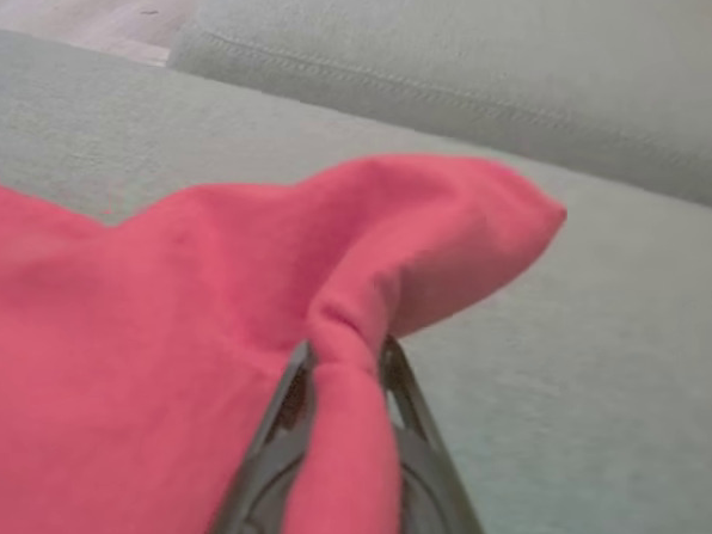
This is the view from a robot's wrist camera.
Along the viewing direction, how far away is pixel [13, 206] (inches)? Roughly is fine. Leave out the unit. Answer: 7
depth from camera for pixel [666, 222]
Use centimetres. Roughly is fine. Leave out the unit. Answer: 29
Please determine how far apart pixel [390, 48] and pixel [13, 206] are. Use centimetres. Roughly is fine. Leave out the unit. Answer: 35
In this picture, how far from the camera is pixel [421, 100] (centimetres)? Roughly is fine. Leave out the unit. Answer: 47
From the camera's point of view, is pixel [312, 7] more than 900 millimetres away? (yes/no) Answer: no
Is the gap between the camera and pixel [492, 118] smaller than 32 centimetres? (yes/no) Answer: no
